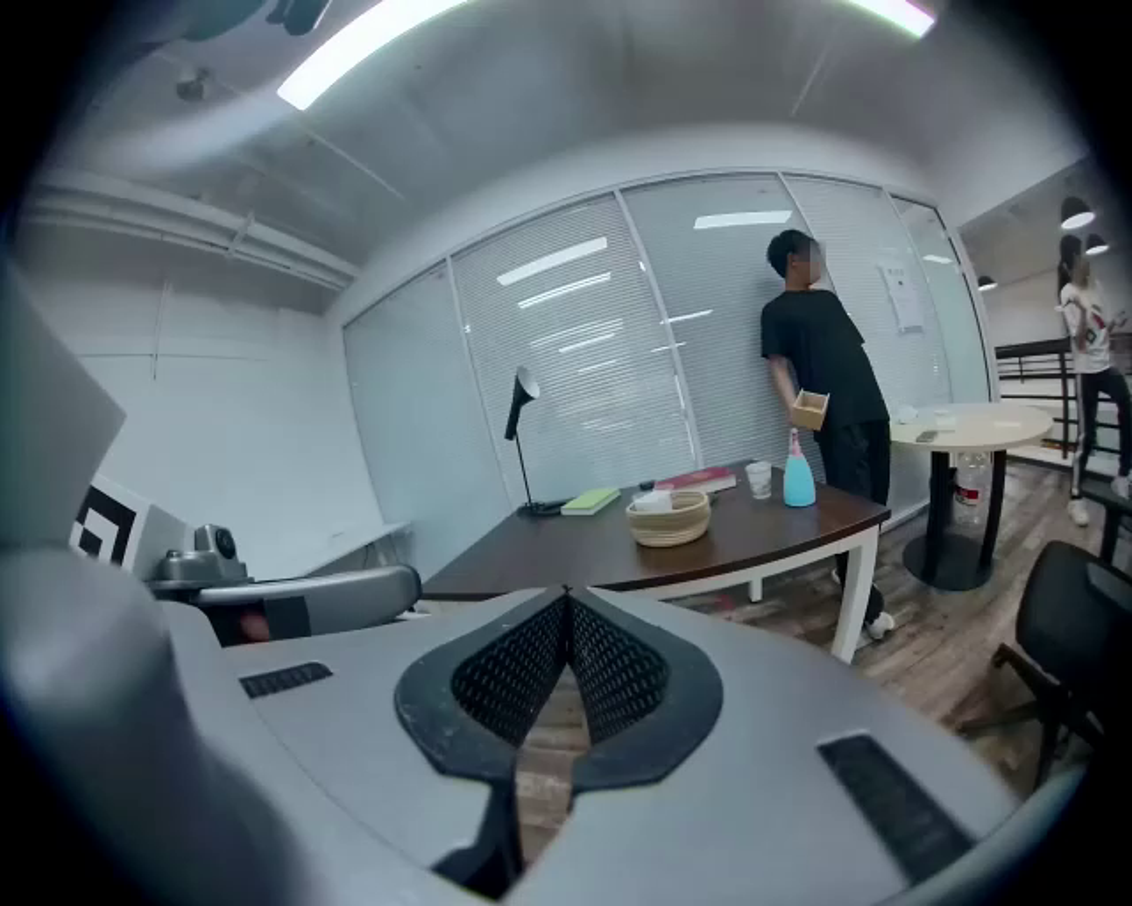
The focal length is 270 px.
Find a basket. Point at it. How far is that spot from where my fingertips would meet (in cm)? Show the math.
Where the fingertips would meet: pixel (551, 579), depth: about 10.7 cm
Basket: pixel (669, 519), depth: about 56.2 cm
Ahead = object depth - fingertip depth = 56.2 - 10.7 = 45.5 cm
Right of the fingertips: about 23.1 cm
Down from the fingertips: about 9.3 cm
Distance = sqrt(ahead^2 + right^2 + down^2) = sqrt(45.5^2 + 23.1^2 + 9.3^2) = 51.9 cm
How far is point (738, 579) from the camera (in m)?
0.44
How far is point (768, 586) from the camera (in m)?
1.18
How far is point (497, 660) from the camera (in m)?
0.07
